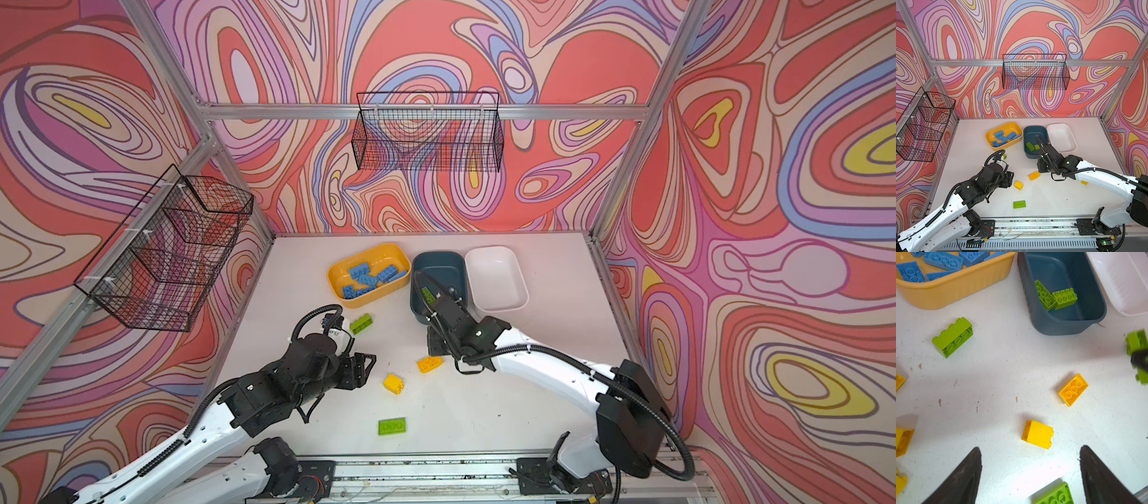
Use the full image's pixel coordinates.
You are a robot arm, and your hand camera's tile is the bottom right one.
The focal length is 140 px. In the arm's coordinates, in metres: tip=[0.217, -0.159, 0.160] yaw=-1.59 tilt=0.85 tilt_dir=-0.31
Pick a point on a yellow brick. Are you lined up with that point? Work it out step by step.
Yellow brick: pixel (1037, 434)
Going straight down, the gripper lands at: (998, 441)
Gap right in the image ~ 0.057 m
Gap up in the image ~ 0.009 m
Image right, in the arm's axes = (cos(yaw), sin(yaw)) = (cos(-1.59), sin(-1.59)) = (-0.019, -1.000)
Image up, in the arm's axes = (-sin(yaw), cos(yaw)) = (1.000, -0.019)
Move = gap right * image right + gap up * image up = 0.057 * (-0.019, -1.000) + 0.009 * (1.000, -0.019) = (0.008, -0.057) m
Target = tip + move = (0.217, -0.159) + (0.008, -0.057) = (0.225, -0.216) m
Distance to move = sqrt(0.008**2 + (-0.057)**2) = 0.058 m
Lined up (within 0.02 m)? 0.058 >= 0.02, so no
